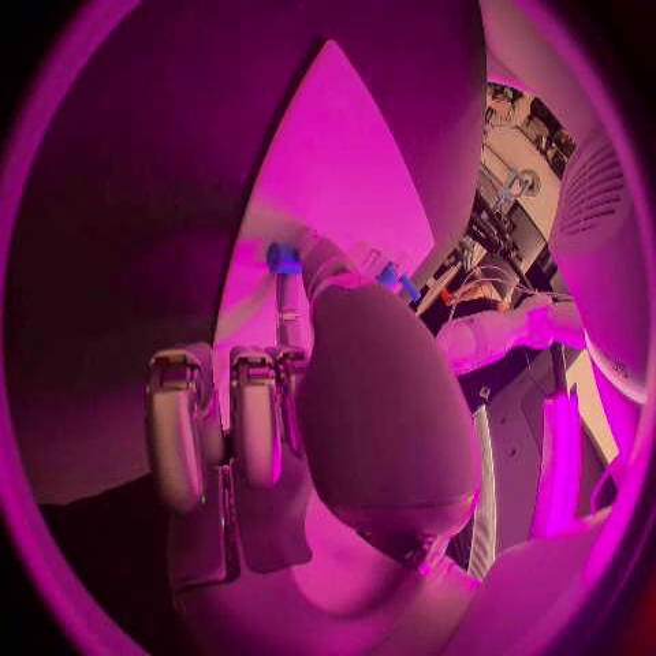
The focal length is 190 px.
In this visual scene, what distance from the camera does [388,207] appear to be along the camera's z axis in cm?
15.5

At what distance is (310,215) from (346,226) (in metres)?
0.04

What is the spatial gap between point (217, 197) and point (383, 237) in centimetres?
16.7

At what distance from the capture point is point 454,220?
33.3 centimetres

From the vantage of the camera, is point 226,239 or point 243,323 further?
point 243,323

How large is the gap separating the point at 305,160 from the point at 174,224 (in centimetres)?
7.1

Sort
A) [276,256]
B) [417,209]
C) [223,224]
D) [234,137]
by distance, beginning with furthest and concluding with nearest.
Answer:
[417,209]
[276,256]
[223,224]
[234,137]

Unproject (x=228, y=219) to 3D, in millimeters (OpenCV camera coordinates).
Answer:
(-49, -45, 82)

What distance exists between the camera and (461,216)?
0.35m

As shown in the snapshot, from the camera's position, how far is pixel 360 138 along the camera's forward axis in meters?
0.09

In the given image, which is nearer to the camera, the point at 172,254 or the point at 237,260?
the point at 172,254

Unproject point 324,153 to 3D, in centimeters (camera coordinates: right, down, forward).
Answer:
(0.0, -7.8, 8.5)

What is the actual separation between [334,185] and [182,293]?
10.8 centimetres

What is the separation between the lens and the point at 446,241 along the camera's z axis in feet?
1.34

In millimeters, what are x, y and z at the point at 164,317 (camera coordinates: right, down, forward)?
(-101, -5, 91)

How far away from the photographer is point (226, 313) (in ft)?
0.40

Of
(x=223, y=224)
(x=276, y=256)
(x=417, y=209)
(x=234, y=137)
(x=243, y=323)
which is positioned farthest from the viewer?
(x=417, y=209)

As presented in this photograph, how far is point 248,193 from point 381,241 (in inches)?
6.03

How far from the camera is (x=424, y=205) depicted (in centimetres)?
19.5

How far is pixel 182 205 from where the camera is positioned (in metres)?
0.06

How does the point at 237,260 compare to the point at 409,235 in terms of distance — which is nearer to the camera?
the point at 237,260

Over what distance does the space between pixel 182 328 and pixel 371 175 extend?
0.16 m

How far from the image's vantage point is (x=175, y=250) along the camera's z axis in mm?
72
